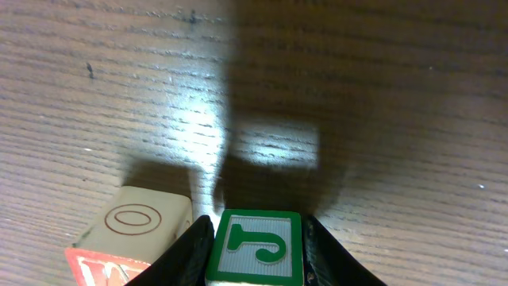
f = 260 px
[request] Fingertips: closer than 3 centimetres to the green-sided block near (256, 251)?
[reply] Yes
